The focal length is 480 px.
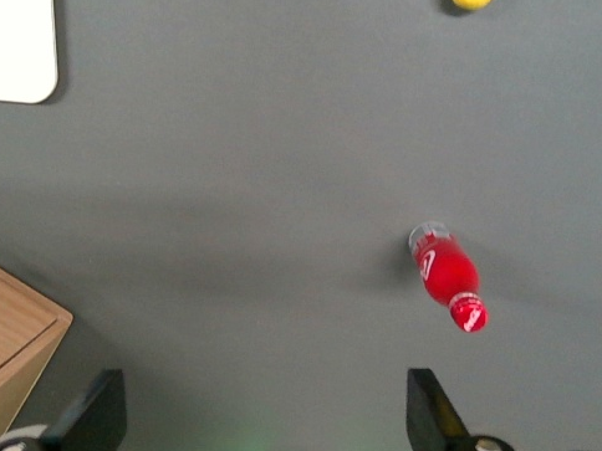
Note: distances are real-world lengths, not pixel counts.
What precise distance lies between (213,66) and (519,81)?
0.33 m

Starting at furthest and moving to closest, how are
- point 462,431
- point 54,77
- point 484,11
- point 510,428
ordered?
point 510,428 → point 54,77 → point 484,11 → point 462,431

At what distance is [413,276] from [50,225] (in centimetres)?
45.0

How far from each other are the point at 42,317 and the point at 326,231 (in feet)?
1.18

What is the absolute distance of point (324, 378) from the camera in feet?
2.07

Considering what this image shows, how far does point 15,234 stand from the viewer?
589mm

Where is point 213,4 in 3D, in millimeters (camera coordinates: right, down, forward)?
(-93, -235, 498)

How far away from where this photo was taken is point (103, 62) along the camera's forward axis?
52.1 cm

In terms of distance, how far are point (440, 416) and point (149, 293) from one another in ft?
1.79

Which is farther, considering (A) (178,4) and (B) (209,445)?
(B) (209,445)

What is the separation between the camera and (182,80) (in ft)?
1.72

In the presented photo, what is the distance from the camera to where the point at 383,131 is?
1.742 ft

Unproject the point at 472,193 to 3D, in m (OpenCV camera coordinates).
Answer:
(0.194, -0.037, 0.548)

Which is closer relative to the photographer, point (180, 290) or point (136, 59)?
point (136, 59)

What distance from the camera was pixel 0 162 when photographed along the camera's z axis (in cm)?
56.2

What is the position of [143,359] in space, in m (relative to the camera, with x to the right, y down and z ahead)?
(-0.210, 0.179, 0.636)

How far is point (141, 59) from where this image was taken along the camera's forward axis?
51.9 cm

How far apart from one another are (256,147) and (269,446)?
1.366 feet

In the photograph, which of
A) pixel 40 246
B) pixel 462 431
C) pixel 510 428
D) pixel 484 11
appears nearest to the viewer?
pixel 462 431

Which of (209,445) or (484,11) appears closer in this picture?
(484,11)

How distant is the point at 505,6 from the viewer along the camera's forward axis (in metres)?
0.49

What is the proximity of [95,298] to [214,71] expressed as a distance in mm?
328

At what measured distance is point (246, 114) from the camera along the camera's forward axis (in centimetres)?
53.2
